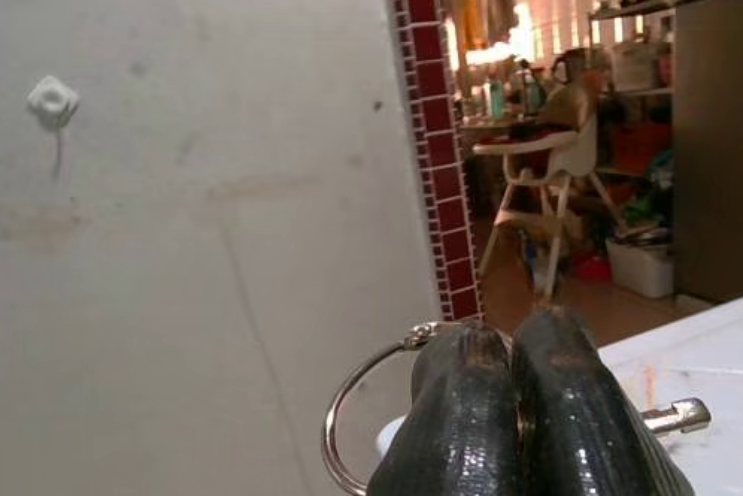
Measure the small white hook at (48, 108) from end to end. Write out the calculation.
Actual size ~ 5.8 cm
Opposite edges: (39, 122), (65, 85)
Size in pixels = sqrt((65 - 39)**2 + (122 - 85)**2) = 45 px
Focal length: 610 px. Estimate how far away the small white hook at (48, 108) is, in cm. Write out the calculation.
Depth = focal length * actual size / size in pixels = 610 * 5.8 / 45 = 78.6 cm
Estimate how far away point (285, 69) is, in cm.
84.6
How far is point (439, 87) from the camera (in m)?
0.894
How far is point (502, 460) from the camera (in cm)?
6.4
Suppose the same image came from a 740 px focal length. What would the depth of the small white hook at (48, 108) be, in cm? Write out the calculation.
Depth = focal length * actual size / size in pixels = 740 * 5.8 / 45 = 95.4 cm
